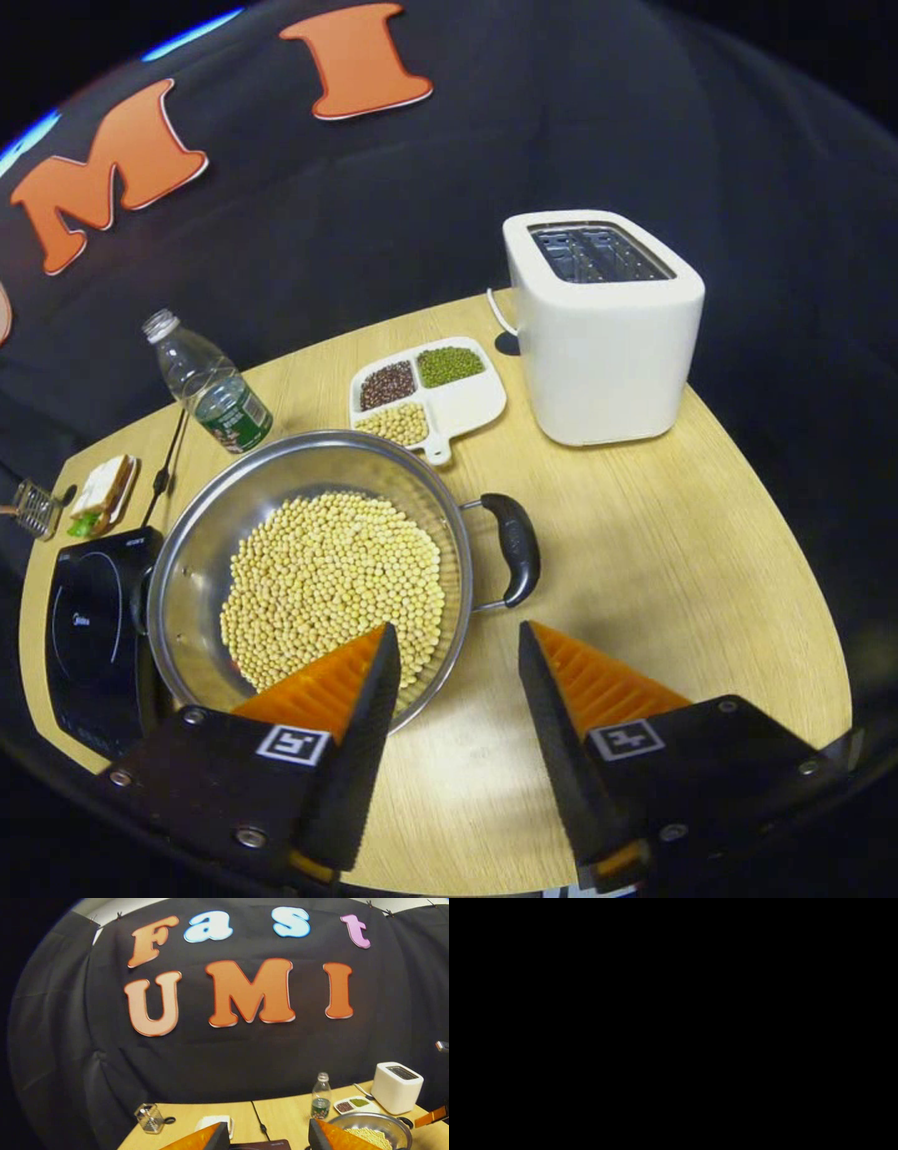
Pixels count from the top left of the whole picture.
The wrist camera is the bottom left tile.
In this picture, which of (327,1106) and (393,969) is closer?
(327,1106)

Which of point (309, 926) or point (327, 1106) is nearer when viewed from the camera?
point (327, 1106)

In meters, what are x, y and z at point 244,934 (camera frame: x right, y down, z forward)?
(0.063, -0.442, 0.656)

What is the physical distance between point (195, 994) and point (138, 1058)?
47.2cm

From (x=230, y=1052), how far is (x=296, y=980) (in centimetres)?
43.9

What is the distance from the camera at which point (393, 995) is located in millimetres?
540

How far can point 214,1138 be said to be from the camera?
103mm

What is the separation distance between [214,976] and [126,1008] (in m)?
0.475

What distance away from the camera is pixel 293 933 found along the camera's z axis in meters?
0.624

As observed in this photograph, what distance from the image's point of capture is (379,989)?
55.9cm

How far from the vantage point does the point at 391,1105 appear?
0.333m

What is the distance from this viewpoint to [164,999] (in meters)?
0.739

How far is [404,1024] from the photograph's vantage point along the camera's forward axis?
20.93 inches

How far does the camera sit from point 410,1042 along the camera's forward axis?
527 mm

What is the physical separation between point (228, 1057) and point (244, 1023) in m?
0.183

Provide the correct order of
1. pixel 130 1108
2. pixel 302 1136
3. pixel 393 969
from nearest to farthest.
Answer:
pixel 302 1136 < pixel 393 969 < pixel 130 1108

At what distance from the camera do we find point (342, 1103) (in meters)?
0.490

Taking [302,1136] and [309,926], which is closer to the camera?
[302,1136]

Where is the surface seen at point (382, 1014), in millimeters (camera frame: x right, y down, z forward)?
(728, -86, 566)

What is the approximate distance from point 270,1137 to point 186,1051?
527 millimetres

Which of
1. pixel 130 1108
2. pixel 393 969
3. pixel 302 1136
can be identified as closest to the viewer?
pixel 302 1136

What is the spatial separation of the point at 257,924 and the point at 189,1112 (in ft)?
3.176

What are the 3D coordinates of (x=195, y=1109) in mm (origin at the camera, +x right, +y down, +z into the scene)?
(-146, 413, 671)
